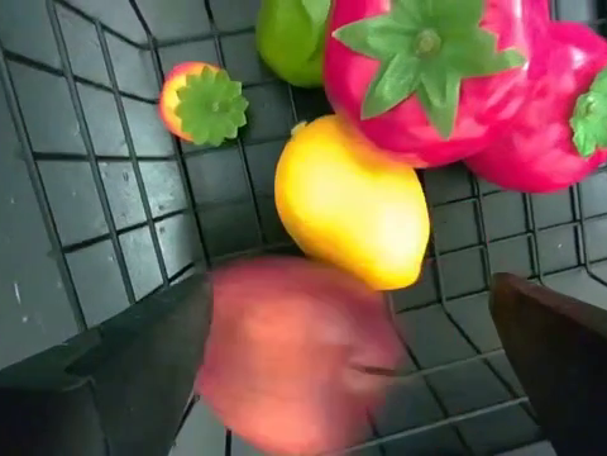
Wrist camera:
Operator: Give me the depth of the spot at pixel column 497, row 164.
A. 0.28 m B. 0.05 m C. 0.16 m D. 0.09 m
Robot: C. 0.16 m
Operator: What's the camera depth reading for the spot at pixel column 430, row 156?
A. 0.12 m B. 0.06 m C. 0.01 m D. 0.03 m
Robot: A. 0.12 m
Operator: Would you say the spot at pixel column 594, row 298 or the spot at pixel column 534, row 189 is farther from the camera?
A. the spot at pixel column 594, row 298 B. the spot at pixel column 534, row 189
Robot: A. the spot at pixel column 594, row 298
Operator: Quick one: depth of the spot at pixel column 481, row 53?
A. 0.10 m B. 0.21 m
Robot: A. 0.10 m
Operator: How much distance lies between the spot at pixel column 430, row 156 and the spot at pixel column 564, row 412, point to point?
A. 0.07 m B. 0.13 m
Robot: A. 0.07 m
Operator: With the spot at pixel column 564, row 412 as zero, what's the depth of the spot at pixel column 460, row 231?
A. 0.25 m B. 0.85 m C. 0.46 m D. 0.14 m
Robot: D. 0.14 m
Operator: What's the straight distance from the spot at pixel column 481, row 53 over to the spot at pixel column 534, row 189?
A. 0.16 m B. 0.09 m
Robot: B. 0.09 m
